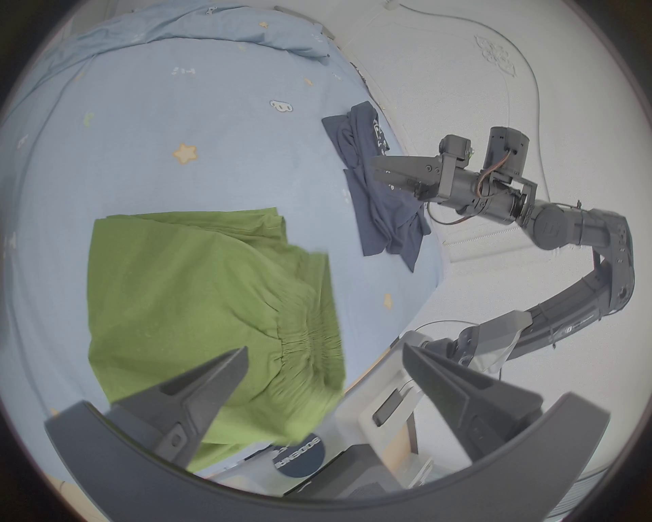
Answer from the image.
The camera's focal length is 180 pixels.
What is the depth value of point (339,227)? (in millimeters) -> 323 mm
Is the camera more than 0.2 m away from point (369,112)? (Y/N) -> Y
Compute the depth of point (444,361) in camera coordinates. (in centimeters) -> 6.6 cm
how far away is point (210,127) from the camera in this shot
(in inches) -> 8.2 in
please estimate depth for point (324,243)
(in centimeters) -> 29.6 cm
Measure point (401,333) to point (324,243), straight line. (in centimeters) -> 30.3 cm
